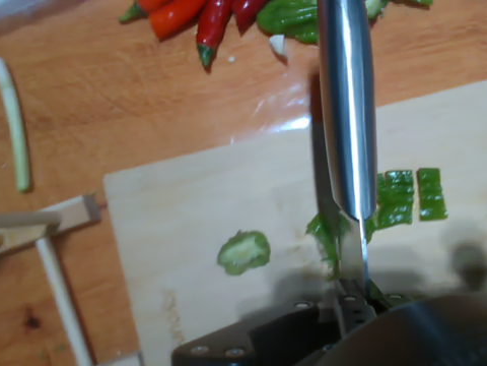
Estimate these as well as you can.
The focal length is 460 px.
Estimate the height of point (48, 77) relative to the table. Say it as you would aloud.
Zero inches
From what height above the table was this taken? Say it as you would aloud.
Thirteen inches
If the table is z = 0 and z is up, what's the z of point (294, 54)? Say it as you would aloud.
Zero inches
